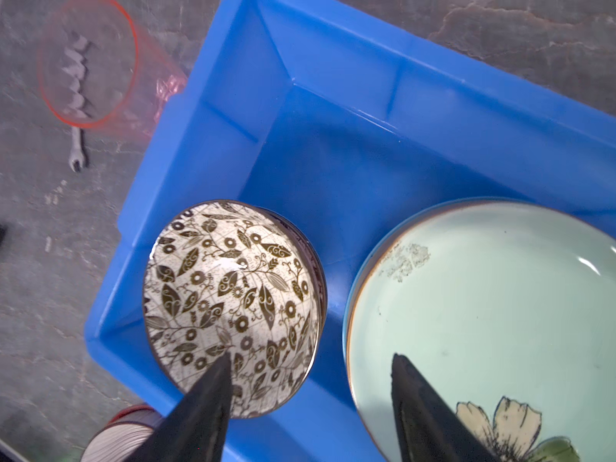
**Please report the distance between the lens and the spot at (199, 238). Answer in centimeters. Leave out the unit.**
18.2

**Measure the straight-line distance from the spot at (199, 238) to the spot at (187, 99). Answer in centimeters. Leave out the unit.**
8.4

**How far does the spot at (64, 426) lie from the point of view of this shot? Answer in centimeters. Leave out the unit.**
30.8

**I'm wondering how far the spot at (64, 426) is from the spot at (538, 71). Answer in centimeters. Leave out the unit.**
57.5

**Depth estimate for the spot at (225, 431), please. Answer in centimeters. Leave out the unit.**
9.4

**Tell me how far into the scene the spot at (538, 71) sits, measured from the camera. Answer in centimeters. Leave out the unit.**
19.8

**How far is the spot at (225, 431) from the spot at (167, 131)? Answer in centimeters. Leave out the unit.**
14.9

**How far off is the spot at (167, 131) from whoever took this picture? Answer in centimeters. Leave out the unit.**
15.6

